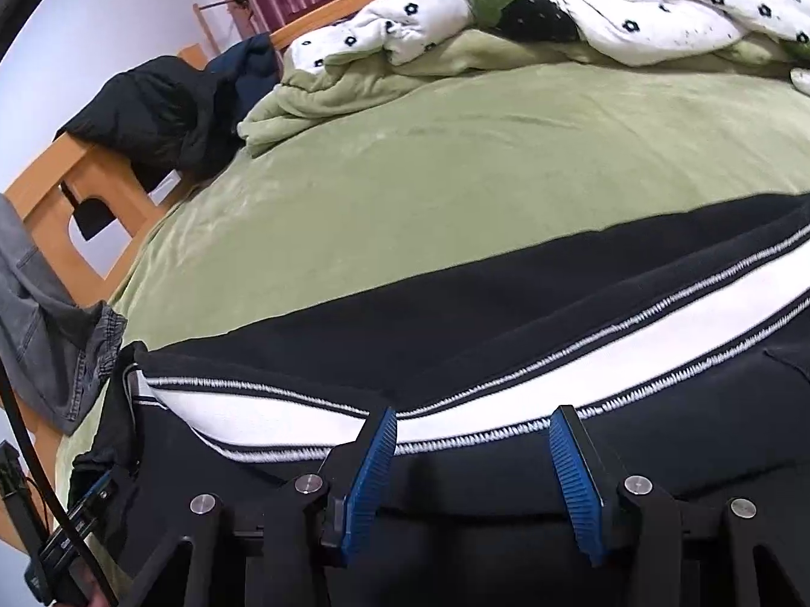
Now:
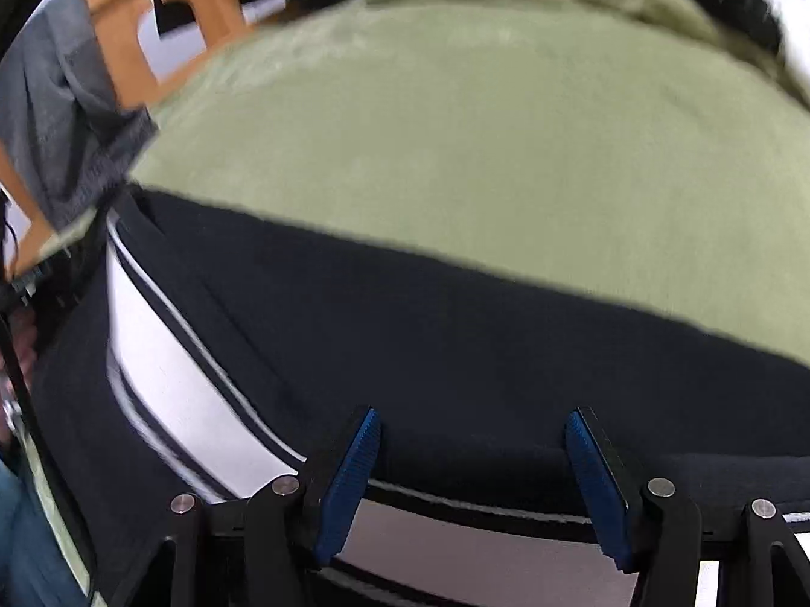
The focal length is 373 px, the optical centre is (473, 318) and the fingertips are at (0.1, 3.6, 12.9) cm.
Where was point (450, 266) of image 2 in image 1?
[437, 271]
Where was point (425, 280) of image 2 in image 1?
[424, 285]
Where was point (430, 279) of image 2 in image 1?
[426, 283]
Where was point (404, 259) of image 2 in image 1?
[404, 284]
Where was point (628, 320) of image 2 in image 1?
[552, 248]
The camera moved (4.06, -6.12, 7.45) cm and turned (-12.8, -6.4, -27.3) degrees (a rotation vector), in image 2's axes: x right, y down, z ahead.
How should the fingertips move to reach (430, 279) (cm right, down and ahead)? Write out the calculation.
Match in image 1: (426, 283)
Lens distortion: small
Without the rotation = (426, 283) rotated by (12.8, 6.4, 27.3) degrees = (508, 190)
Parallax in y = 190 - 279 = -89 px
Pixels from centre = 190 - 318 = -128 px
Depth = (focal length · move down - pixels from centre · move ahead) / parallax = (373 · (-6.12) - (-128) · 7.45) / (-89) = (-2282.76 - (-953.6)) / (-89) = -1329.16 / (-89) = 14.9 cm
Right of the camera = (x - centre x) · depth / focal length = (430 - 473) · 14.9 / 373 = -1.7 cm
Down from the camera = (y - centre y) · depth / focal length = (279 - 318) · 14.9 / 373 = -1.6 cm
Offset = (right, down, depth) - fingertips = (-1.7, -1.6, 14.9) - (0.1, 3.6, 12.9) = (-1.8, -5.2, 2.0) cm
Would the fingertips close on that exact spot? no
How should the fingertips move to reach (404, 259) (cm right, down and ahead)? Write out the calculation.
Match in image 1: (404, 284)
Lens distortion: small
Without the rotation = (404, 284) rotated by (12.8, 6.4, 27.3) degrees = (487, 181)
Parallax in x = 487 - 404 = 83 px
Pixels from centre = 487 - 473 = 14 px
Depth = (focal length · move right - pixels from centre · move ahead) / parallax = (373 · 4.06 - 14 · 7.45) / 83 = (1514.38 - 104.3) / 83 = 1410.08 / 83 = 17.0 cm
Right of the camera = (x - centre x) · depth / focal length = (404 - 473) · 17.0 / 373 = -3.1 cm
Down from the camera = (y - centre y) · depth / focal length = (259 - 318) · 17.0 / 373 = -2.7 cm
Offset = (right, down, depth) - fingertips = (-3.1, -2.7, 17.0) - (0.1, 3.6, 12.9) = (-3.2, -6.3, 4.1) cm
Would the fingertips close on that exact spot? no
